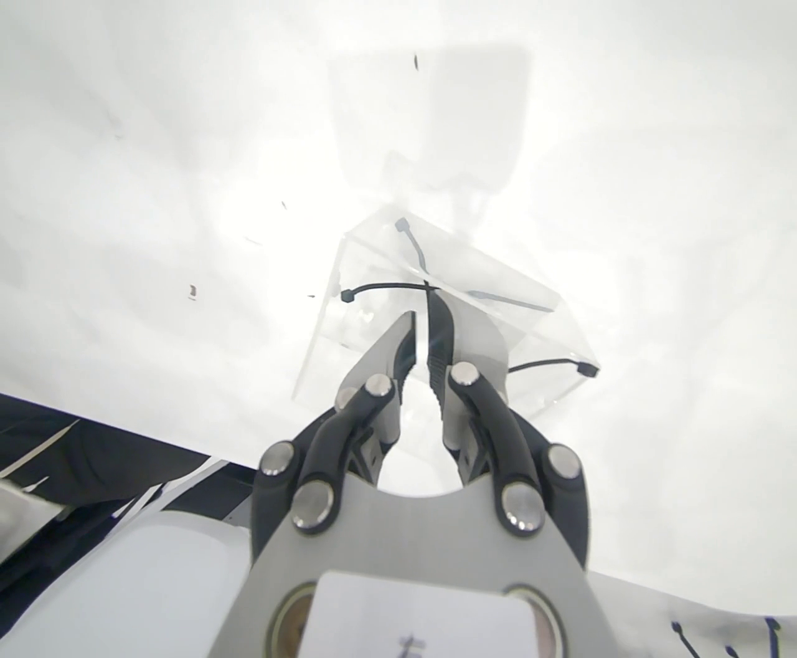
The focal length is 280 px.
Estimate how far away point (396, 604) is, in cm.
4.6
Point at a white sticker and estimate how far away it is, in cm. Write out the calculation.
Position in the image: (358, 615)
Edge pixels: (309, 614), (532, 614)
Size in pixels = 532 - 309 = 223 px
True size: about 3.7 cm
Distance = focal length * true size / size in pixels = 280 * 3.7 / 223 = 4.6 cm
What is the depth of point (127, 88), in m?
0.111
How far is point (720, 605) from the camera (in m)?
0.251
